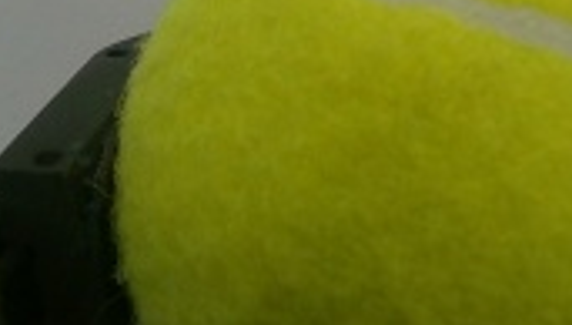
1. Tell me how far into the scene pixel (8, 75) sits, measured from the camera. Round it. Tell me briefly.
About 0.13 m from the camera.
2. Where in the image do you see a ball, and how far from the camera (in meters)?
(459, 172), 0.05 m
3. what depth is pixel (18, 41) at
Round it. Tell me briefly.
About 0.13 m.
